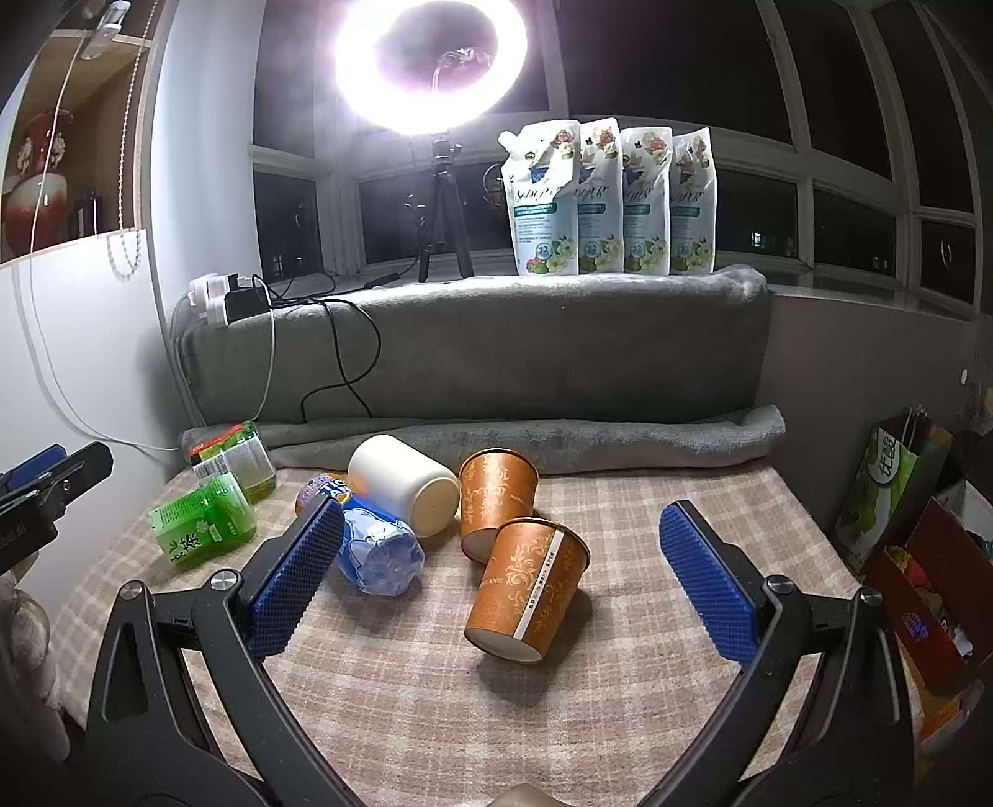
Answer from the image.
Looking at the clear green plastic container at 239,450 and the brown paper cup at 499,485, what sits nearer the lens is the brown paper cup.
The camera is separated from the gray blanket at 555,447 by 40.3 cm.
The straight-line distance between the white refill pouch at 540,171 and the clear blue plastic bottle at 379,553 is 48.1 cm.
